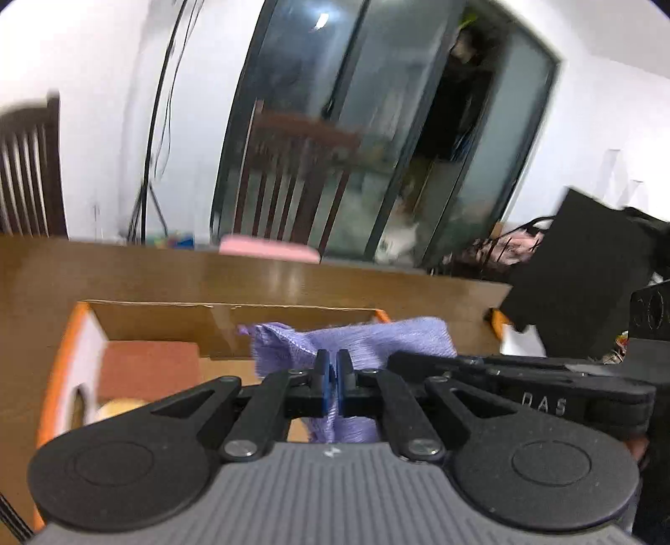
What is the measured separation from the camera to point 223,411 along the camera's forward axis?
0.252 feet

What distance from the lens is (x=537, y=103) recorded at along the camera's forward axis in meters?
1.943

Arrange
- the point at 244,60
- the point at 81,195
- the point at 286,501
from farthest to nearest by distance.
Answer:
the point at 244,60 → the point at 81,195 → the point at 286,501

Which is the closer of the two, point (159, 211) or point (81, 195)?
point (81, 195)

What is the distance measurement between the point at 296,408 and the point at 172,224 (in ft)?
6.117

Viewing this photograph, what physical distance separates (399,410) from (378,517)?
0.119ft

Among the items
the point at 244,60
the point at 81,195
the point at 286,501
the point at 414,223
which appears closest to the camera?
the point at 286,501

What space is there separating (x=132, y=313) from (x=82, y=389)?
9.4 cm

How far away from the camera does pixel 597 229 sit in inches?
16.30

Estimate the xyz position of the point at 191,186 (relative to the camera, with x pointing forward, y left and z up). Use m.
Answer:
(1.581, 0.803, 0.530)

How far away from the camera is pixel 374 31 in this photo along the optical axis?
145.3 centimetres

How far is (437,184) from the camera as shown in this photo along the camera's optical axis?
2.540 meters

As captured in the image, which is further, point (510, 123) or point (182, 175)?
point (510, 123)

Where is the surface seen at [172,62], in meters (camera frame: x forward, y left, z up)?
(1.123, 0.809, 1.088)

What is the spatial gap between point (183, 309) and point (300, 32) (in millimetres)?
1820

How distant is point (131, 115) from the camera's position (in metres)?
1.224

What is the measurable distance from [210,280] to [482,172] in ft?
7.852

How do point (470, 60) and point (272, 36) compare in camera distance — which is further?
point (470, 60)

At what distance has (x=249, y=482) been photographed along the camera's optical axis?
4.8cm

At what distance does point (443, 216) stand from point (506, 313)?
6.340 feet

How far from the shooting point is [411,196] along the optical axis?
2.599m

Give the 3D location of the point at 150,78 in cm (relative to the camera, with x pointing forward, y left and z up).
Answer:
(115.4, 94.5, 103.8)

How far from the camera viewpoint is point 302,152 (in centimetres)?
110.7
